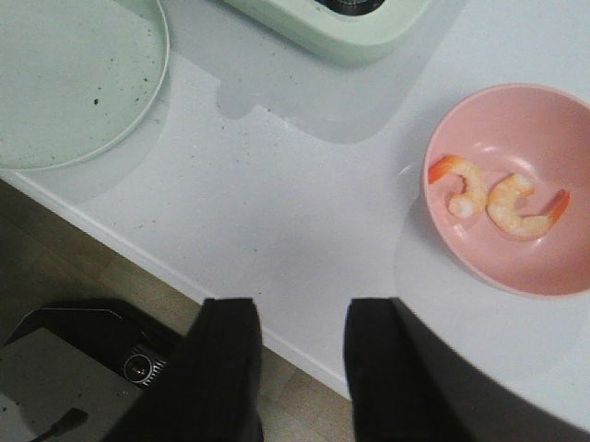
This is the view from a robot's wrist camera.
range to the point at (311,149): 33.5 centimetres
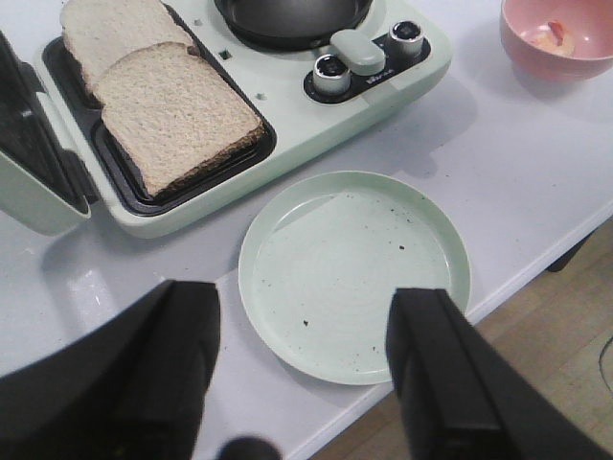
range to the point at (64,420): 6.5 centimetres
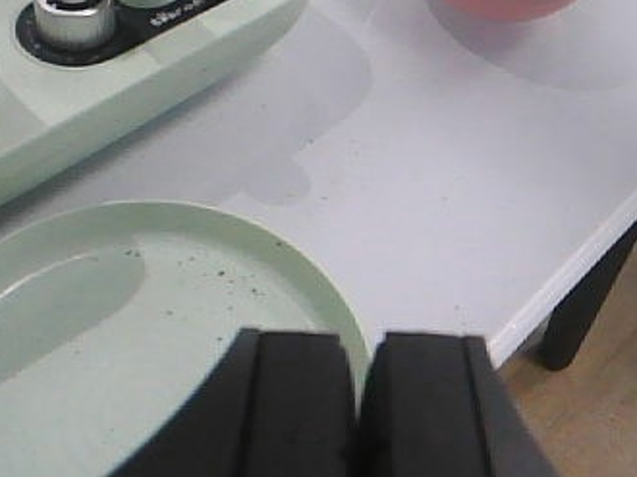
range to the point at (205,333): 41.3 centimetres
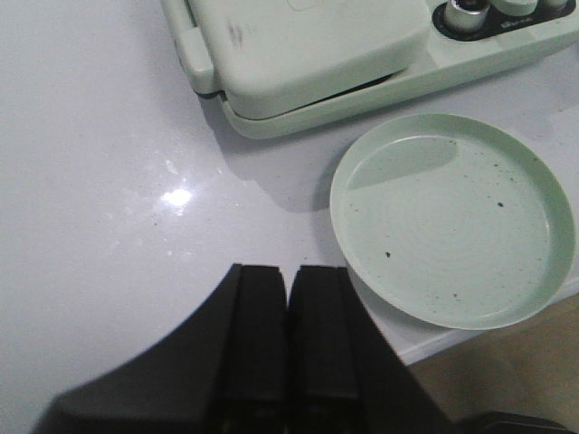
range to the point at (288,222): 37.0 centimetres
